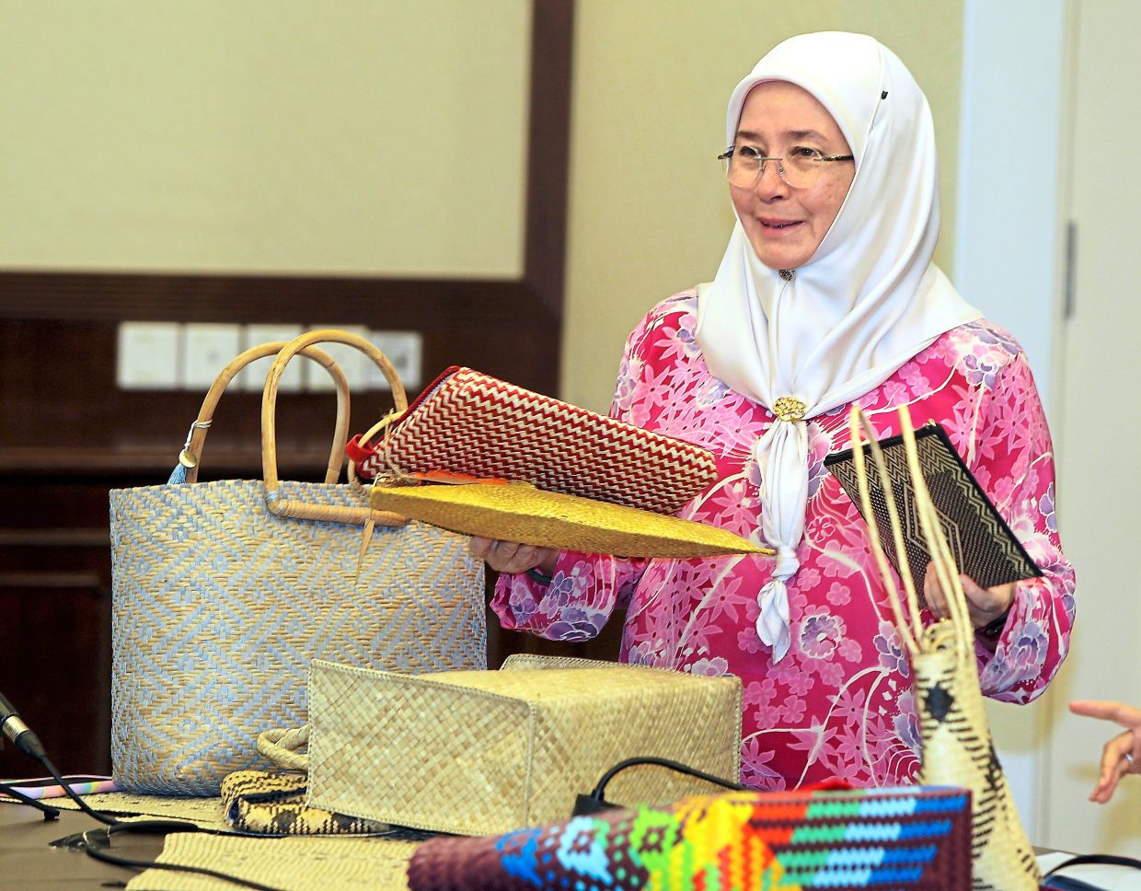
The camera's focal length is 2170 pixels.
(1) Which of the woven box at (510, 742) and the woven handbag at (269, 598) is the physically bigger object?
Solution: the woven handbag
(2) Depth to the woven handbag at (269, 598), please.
Solution: about 210 cm
(3) Give the depth of the woven box at (510, 742) relative to the camera.
Solution: about 173 cm
